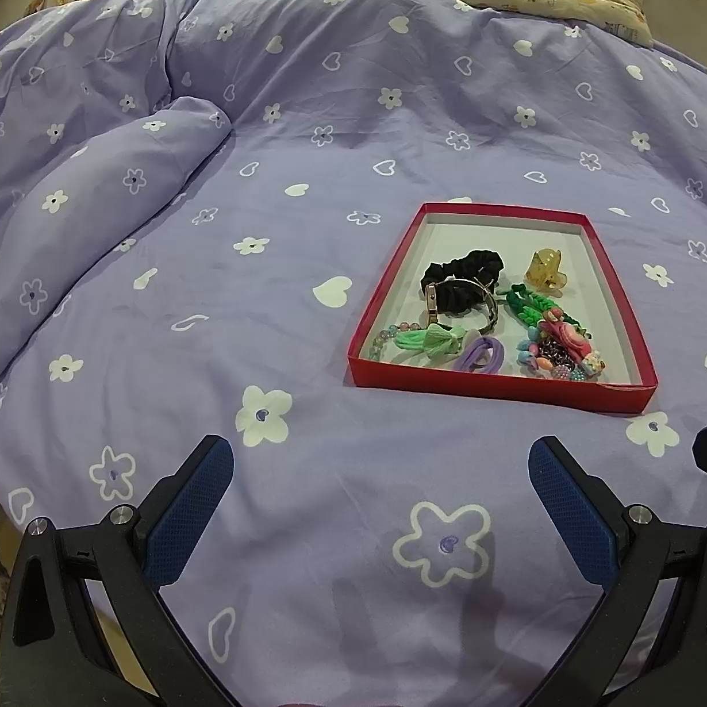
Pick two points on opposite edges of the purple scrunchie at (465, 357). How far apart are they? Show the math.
Physical span ≈ 2.8 cm
Edges: (463, 353), (503, 356)
Apparent span = √((503 - 463)² + (356 - 353)²) = 40 px
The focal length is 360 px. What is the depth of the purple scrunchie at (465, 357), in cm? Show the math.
Depth = focal length · physical span / apparent span = 360 · 2.8 / 40 = 25.2 cm
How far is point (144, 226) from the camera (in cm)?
46.5
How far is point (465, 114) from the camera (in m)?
0.513
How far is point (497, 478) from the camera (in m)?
0.155
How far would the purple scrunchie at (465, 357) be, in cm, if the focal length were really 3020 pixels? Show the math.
Depth = focal length · physical span / apparent span = 3020 · 2.8 / 40 = 211.4 cm
